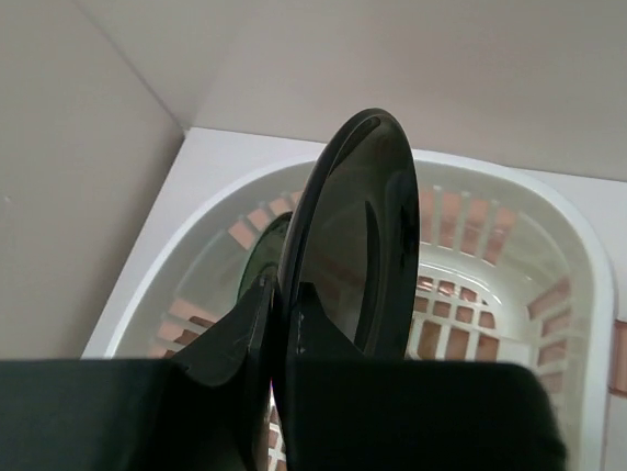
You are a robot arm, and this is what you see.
At what distance from the camera does the point at (211,338) appear (centimeters)?

About 9.1 centimetres.

Figure out whether the point at (617,354) or the point at (266,52) is nearer the camera.

The point at (617,354).

Which has more distance from the camera: the point at (460,139) or the point at (339,347)?

The point at (460,139).

Quick one: depth of the point at (376,65) (centimeters)?

About 40.7 centimetres.

depth from camera for the point at (490,334)
Report lengths in centimeters.

About 40.7 centimetres.

Estimate the real-world distance between the point at (376,65) and the point at (266,52). Report lengths in centimeters.

About 11.4 centimetres.

Could you work out the distance between the point at (617,354) and the point at (339,347) (centimeters)?

About 25.4 centimetres.

Compute the norm of the vector from the point at (490,334) to the point at (460,139). Report lengths in centimeters.

About 20.5 centimetres.

